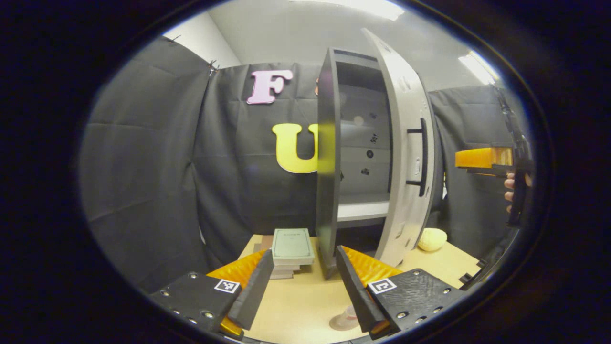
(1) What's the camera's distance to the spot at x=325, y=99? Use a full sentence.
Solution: Relative to the camera, the spot at x=325, y=99 sits at a depth of 0.436 metres.
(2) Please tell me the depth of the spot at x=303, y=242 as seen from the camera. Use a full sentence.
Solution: The camera is separated from the spot at x=303, y=242 by 0.607 metres.
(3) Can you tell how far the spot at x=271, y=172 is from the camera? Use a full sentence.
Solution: The spot at x=271, y=172 is at a depth of 0.811 metres.
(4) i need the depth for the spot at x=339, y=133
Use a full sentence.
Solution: Judging by eye, the spot at x=339, y=133 is 0.364 metres from the camera.
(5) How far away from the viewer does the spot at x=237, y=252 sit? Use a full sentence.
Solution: Relative to the camera, the spot at x=237, y=252 sits at a depth of 0.844 metres.
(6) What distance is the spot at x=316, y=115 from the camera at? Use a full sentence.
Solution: The range from the camera to the spot at x=316, y=115 is 0.817 metres.
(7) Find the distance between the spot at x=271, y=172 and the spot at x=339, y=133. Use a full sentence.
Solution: Measured in 3D, the distance from the spot at x=271, y=172 to the spot at x=339, y=133 is 0.531 metres.
